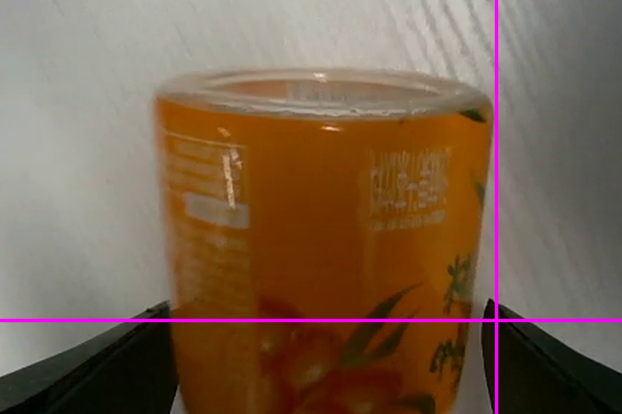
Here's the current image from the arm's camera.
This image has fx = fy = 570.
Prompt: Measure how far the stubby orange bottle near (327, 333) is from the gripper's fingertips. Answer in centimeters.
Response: 5.9 centimetres

